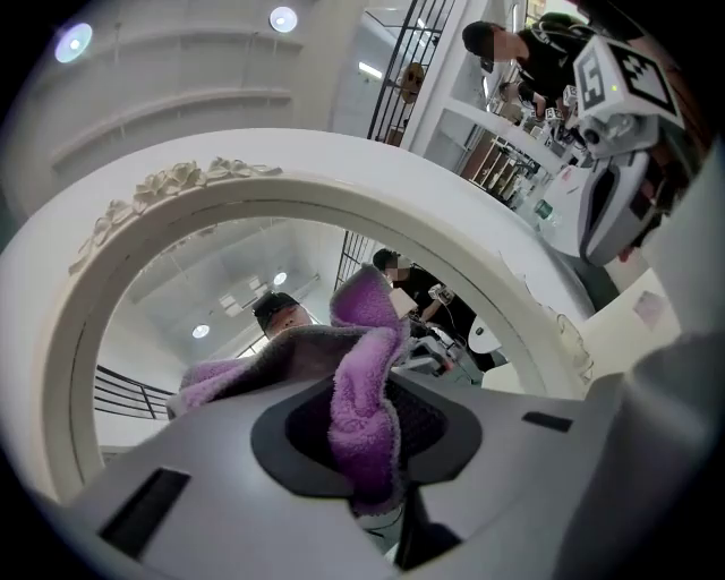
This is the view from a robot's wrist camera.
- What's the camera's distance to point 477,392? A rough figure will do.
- 6 centimetres
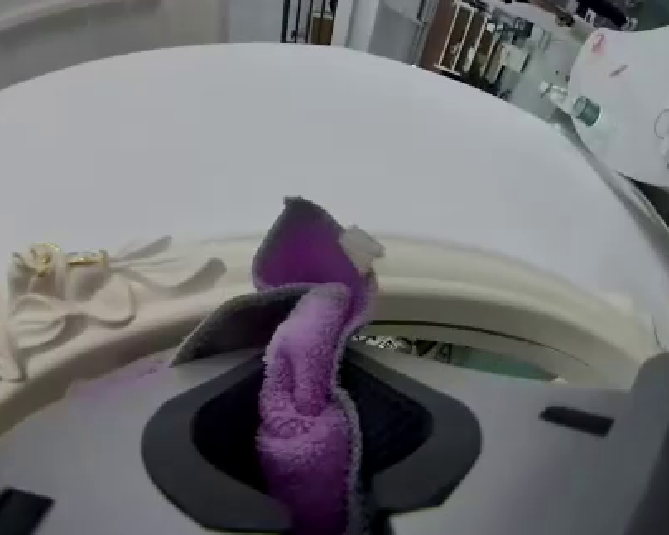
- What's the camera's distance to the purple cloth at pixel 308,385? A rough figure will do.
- 9 centimetres
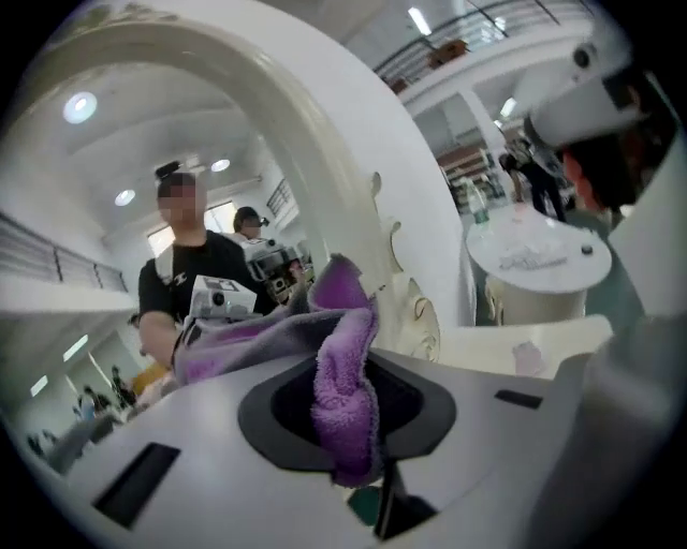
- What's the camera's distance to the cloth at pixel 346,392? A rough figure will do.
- 7 centimetres
